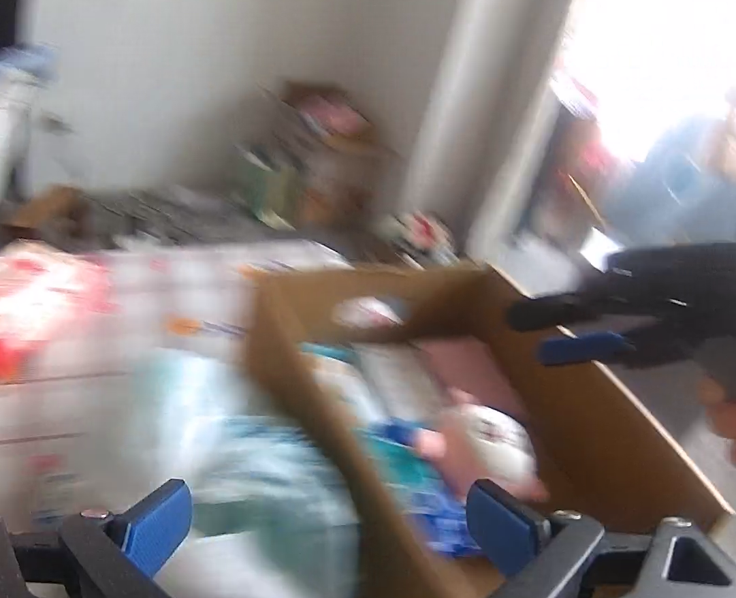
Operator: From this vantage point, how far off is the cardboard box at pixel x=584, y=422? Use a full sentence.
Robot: The camera's distance to the cardboard box at pixel x=584, y=422 comes out to 41 cm.
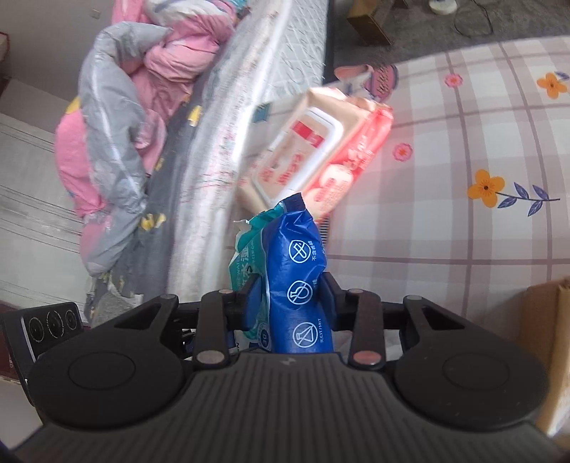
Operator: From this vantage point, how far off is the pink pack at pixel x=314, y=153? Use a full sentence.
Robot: The camera's distance to the pink pack at pixel x=314, y=153 comes out to 26 cm.
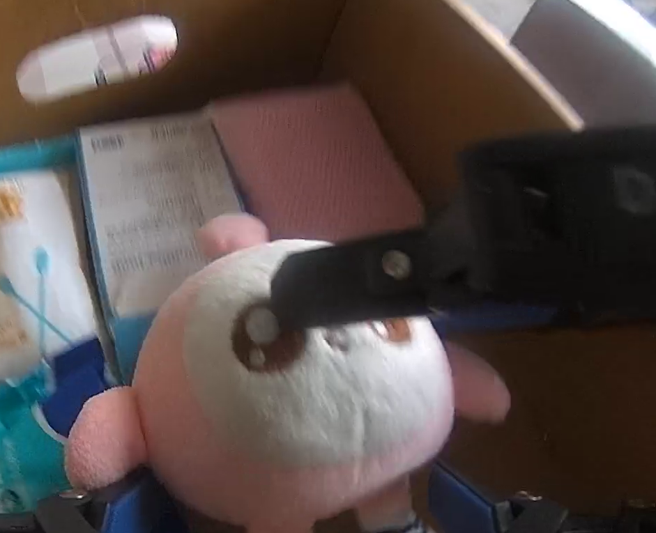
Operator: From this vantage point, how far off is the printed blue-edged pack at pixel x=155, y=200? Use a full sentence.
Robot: The camera's distance to the printed blue-edged pack at pixel x=155, y=200 comes out to 21 cm.
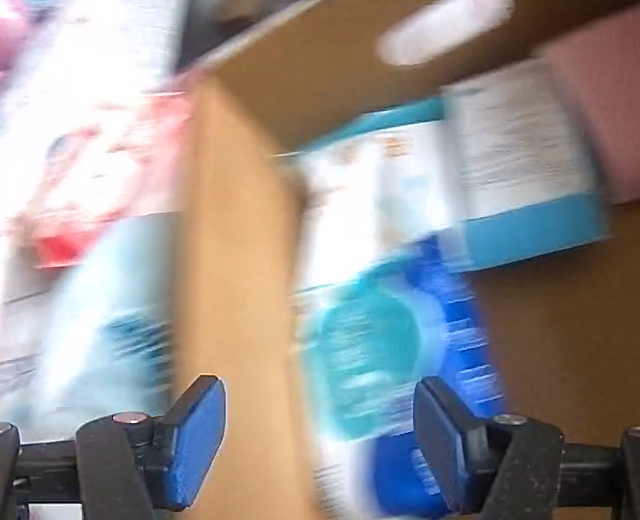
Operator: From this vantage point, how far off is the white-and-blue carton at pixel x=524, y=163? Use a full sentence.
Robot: The camera's distance to the white-and-blue carton at pixel x=524, y=163 comes out to 30 cm.
